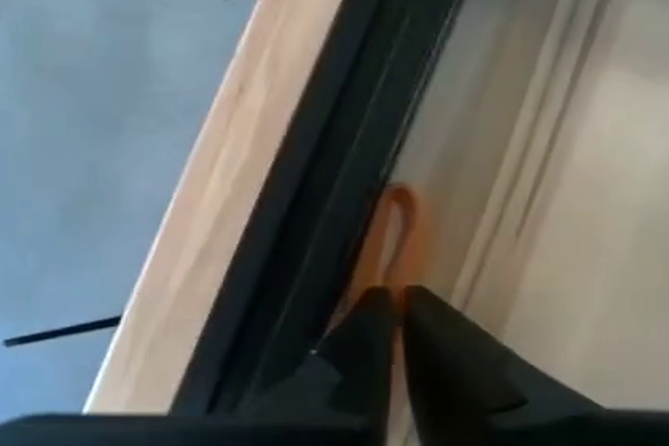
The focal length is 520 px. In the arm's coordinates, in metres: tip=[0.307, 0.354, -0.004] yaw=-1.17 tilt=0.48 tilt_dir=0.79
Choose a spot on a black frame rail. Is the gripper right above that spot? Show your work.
Black frame rail: pixel (320, 203)
Going straight down, the gripper lands at: (402, 311)
Offset right in the picture ≈ -0.013 m
Offset up in the picture ≈ 0.022 m
Picture right, in the arm's axes = (cos(yaw), sin(yaw)) = (cos(-1.17), sin(-1.17)) = (0.390, -0.921)
Picture up, in the arm's axes = (-sin(yaw), cos(yaw)) = (0.921, 0.390)
Move = offset right × picture right + offset up × picture up = -0.013 × (0.390, -0.921) + 0.022 × (0.921, 0.390) = (0.015, 0.021) m
New position = tip + move = (0.307, 0.354) + (0.015, 0.021) = (0.322, 0.375) m
Distance to move = √(0.015² + 0.021²) = 0.026 m
Lined up (within 0.02 m)? 0.026 ≥ 0.02, so no
